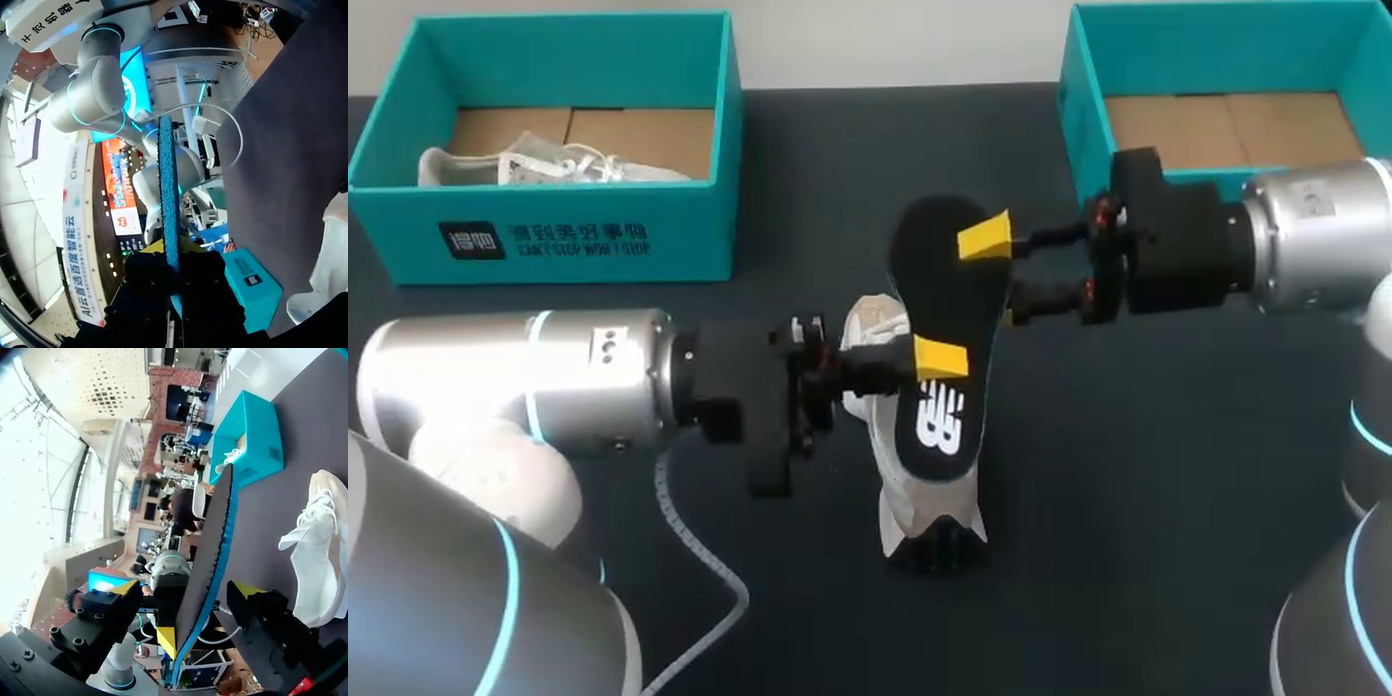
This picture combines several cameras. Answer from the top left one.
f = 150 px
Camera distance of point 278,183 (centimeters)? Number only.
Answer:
35.7
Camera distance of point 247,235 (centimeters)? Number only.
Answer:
61.4
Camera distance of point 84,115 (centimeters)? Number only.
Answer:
26.0
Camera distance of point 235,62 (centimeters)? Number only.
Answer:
153.1
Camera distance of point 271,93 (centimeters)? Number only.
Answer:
30.3
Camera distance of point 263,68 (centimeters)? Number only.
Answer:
109.4
